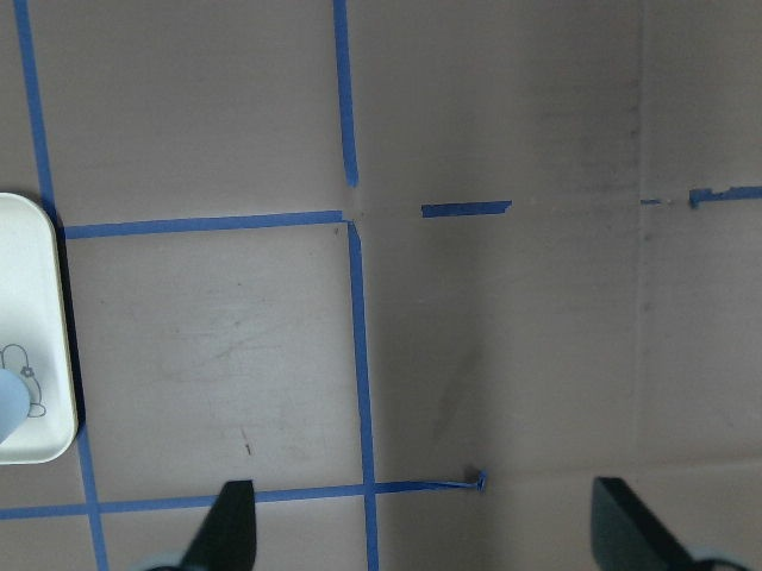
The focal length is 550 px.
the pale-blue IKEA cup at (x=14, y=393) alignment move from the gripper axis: Left: 12.3 inches and down: 2.3 inches.
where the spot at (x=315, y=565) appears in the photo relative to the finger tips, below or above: Below.
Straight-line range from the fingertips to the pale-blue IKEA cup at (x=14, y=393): 16.7 inches.
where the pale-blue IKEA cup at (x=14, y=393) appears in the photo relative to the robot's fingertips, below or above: Above.
